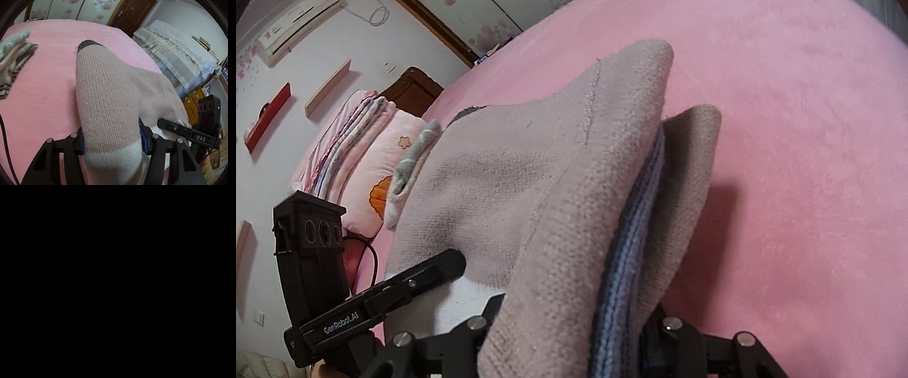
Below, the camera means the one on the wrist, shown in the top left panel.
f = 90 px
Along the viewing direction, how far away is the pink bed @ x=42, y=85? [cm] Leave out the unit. 16.8
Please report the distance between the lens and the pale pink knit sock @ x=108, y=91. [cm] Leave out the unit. 9.3
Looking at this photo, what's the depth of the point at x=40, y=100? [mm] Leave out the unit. 147
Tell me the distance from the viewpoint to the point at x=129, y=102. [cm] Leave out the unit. 9.6
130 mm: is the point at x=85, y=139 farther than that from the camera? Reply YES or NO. NO
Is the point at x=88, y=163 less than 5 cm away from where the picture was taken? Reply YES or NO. NO
